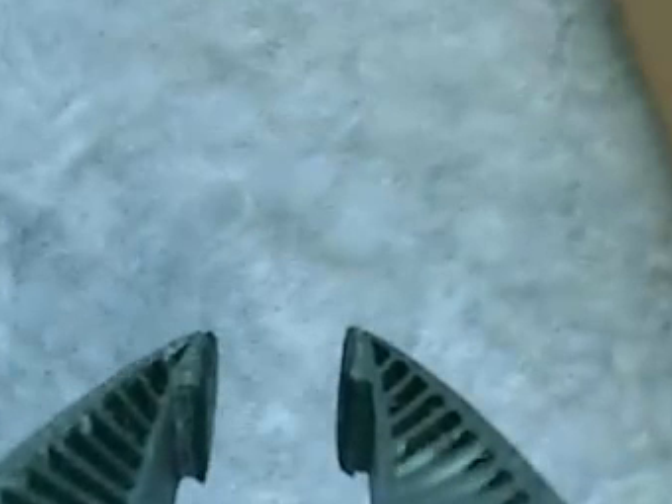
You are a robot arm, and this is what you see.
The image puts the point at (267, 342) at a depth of 17.8 cm.
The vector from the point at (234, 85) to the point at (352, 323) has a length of 6.0 cm.
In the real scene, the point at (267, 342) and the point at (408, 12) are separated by 9.0 cm, point to point.
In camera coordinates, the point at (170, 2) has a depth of 20.2 cm.
